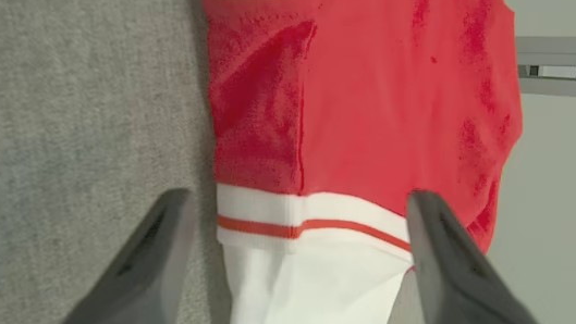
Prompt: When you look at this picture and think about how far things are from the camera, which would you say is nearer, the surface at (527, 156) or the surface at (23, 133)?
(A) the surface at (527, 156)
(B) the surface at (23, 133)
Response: B

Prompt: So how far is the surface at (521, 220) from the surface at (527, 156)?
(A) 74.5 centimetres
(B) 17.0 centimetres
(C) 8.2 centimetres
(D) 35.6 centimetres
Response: C

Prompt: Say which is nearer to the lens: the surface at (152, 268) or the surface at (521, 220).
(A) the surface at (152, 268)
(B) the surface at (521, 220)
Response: A

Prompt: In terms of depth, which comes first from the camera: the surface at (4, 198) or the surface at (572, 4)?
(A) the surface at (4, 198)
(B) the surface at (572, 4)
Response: A

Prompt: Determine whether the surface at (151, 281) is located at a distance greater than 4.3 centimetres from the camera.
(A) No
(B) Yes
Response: B

